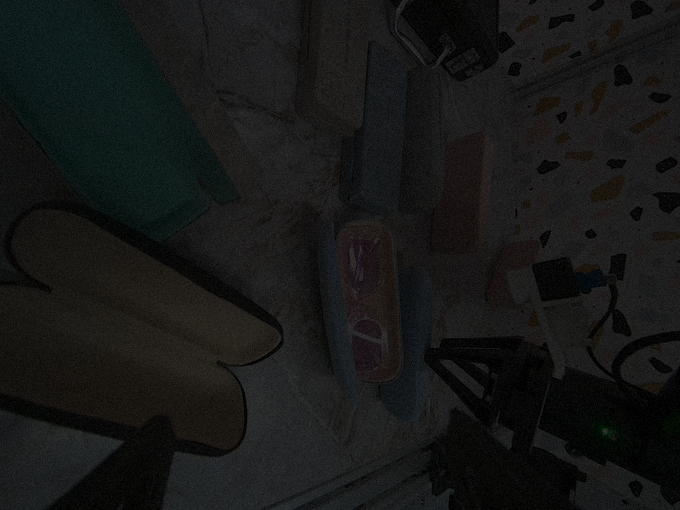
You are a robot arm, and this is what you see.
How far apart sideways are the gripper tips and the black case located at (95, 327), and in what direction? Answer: It's 12.9 centimetres to the left.
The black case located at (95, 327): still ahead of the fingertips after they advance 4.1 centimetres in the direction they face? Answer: Yep.
